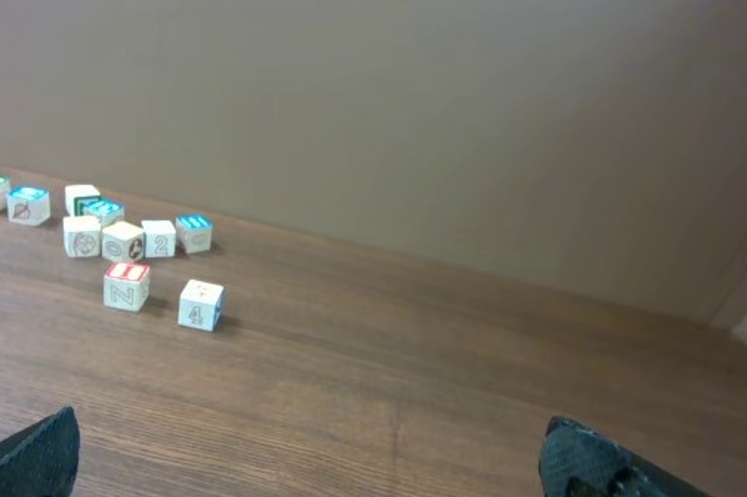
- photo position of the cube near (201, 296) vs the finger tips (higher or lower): higher
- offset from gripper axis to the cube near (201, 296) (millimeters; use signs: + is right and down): [-92, 119]
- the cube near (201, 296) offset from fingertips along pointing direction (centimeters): 27.8
